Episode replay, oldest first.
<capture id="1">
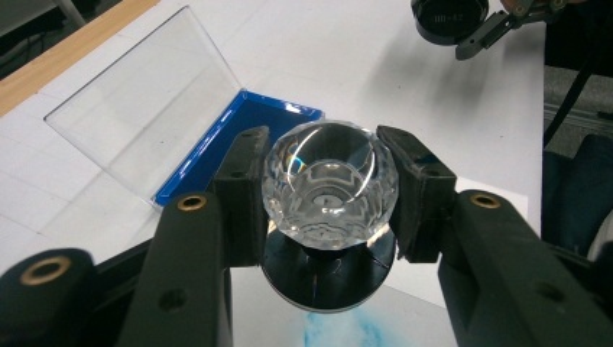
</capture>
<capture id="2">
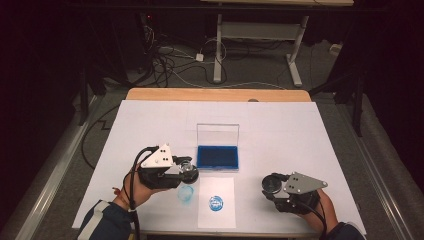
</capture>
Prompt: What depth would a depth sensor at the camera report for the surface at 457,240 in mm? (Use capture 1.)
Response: About 76 mm.

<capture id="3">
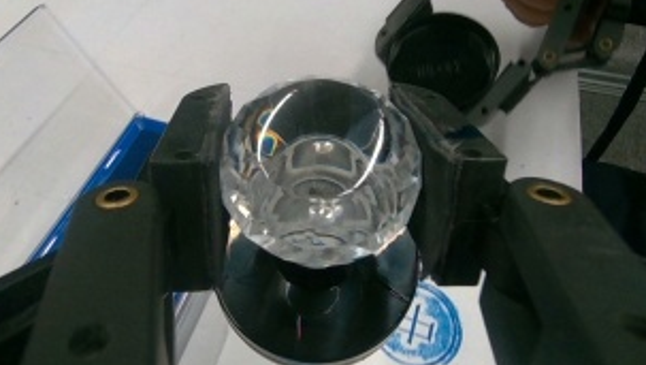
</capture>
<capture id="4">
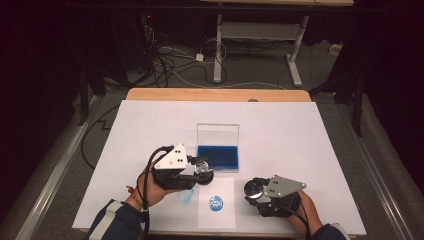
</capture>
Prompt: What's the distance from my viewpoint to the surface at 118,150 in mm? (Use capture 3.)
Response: 268 mm, roughly.

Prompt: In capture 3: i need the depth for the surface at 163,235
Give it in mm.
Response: That's 71 mm.

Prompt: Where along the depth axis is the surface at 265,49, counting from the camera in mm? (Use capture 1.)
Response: Its depth is about 364 mm.

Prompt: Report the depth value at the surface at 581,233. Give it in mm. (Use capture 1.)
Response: I'd say 255 mm.

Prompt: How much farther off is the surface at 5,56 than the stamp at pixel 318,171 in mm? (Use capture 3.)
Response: The surface at 5,56 sits 121 mm further back.

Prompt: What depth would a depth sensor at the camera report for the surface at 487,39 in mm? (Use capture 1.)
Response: 239 mm.

